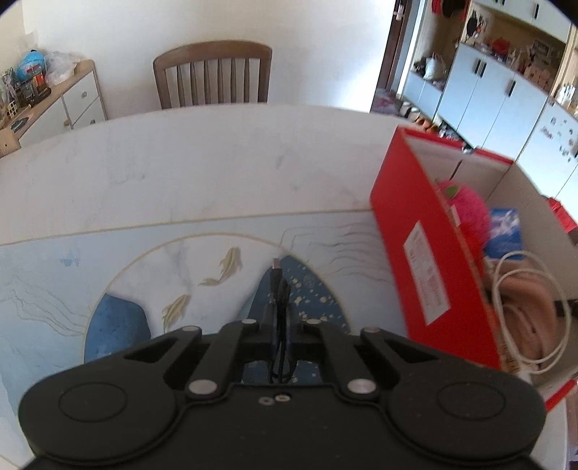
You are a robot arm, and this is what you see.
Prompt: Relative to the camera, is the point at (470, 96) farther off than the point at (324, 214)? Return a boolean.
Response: True

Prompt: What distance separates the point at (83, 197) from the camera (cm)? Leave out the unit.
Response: 28.8

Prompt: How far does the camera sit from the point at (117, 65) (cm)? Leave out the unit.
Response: 75.9

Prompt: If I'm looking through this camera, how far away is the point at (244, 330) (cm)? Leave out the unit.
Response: 9.7

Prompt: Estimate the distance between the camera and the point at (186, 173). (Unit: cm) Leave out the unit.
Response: 32.4

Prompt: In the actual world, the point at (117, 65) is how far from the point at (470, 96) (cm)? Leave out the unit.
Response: 238.4

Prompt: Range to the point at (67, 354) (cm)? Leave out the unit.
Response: 17.2

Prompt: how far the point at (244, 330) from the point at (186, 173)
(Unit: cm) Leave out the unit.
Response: 28.3

